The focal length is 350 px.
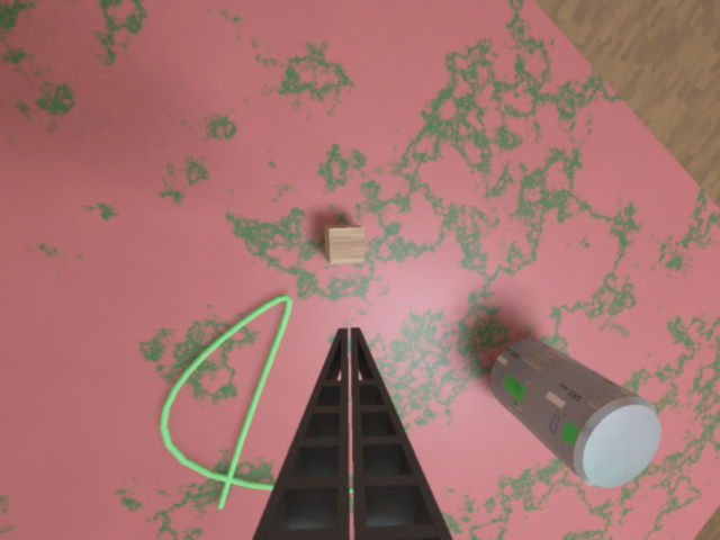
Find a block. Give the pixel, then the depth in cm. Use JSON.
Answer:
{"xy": [344, 243], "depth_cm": 25.9}

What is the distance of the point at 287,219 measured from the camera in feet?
0.892

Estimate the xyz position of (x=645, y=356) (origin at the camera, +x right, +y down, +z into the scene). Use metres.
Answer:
(0.313, 0.094, 0.386)

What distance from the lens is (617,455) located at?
0.248m

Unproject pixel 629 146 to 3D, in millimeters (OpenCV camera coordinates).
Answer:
(249, -114, 326)

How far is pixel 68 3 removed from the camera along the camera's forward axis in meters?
0.216

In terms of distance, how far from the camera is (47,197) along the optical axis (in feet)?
0.770

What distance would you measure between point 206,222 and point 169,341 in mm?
97

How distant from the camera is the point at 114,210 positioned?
0.804 ft

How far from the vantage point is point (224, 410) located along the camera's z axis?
293mm

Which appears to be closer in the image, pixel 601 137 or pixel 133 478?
pixel 133 478

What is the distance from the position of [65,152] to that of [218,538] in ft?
1.104

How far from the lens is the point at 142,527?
0.298 m

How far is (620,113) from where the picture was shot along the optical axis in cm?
31.7

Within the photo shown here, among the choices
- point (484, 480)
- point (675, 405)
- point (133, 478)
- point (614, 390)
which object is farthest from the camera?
point (675, 405)

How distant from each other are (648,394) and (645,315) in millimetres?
99

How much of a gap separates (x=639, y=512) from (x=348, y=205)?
529 millimetres

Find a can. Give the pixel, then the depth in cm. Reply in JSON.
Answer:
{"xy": [576, 413], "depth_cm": 24.9}

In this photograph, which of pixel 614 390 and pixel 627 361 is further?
pixel 627 361
